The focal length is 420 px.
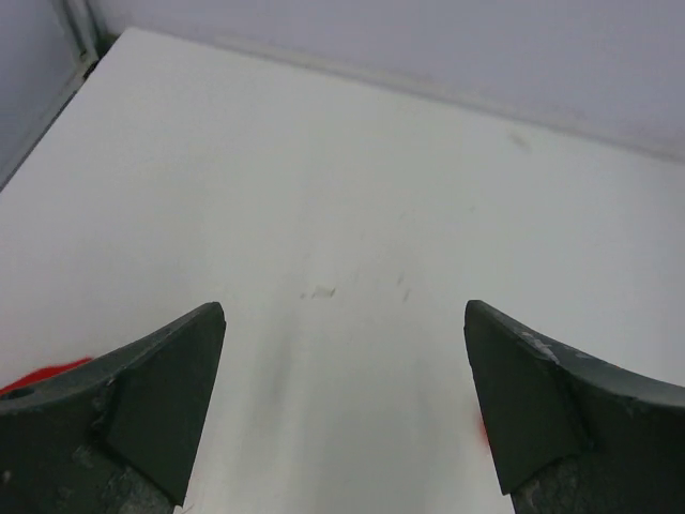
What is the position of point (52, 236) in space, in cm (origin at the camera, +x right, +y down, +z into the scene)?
(-22.7, -1.5, 31.6)

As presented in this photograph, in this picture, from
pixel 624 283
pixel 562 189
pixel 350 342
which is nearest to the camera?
pixel 350 342

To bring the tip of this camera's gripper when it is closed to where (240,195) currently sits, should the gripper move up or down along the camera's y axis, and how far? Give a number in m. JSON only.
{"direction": "up", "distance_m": 0.072}

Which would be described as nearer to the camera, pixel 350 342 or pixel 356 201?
pixel 350 342

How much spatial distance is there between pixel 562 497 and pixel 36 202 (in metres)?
0.391

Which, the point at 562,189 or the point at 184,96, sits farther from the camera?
the point at 562,189

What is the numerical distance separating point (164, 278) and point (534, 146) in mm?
404

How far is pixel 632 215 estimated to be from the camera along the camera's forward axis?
43.7 centimetres

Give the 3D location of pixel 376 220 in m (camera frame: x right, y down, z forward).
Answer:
(0.024, -0.032, 0.376)

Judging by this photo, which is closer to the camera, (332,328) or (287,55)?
(332,328)

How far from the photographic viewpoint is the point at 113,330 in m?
0.289

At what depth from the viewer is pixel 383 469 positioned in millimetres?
273

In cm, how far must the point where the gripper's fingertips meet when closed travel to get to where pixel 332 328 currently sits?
17.2

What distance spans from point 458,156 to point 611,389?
38.7cm

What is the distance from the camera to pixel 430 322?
1.095 ft

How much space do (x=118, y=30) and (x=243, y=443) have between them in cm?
45.7

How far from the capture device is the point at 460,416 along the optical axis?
0.983 ft

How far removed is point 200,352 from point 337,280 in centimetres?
21.7

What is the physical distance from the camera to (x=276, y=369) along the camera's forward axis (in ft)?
0.965

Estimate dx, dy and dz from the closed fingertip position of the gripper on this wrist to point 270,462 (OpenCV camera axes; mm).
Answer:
(-48, 112, 115)

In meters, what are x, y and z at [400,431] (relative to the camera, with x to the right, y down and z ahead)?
(0.036, 0.121, 0.287)

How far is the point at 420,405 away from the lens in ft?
0.981

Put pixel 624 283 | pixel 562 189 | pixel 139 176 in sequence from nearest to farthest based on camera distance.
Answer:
pixel 139 176 < pixel 624 283 < pixel 562 189

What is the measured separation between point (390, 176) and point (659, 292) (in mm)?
279

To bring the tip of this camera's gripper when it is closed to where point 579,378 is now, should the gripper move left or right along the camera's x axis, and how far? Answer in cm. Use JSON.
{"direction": "right", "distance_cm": 4.8}

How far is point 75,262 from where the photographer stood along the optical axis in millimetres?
308

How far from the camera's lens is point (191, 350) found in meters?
0.117
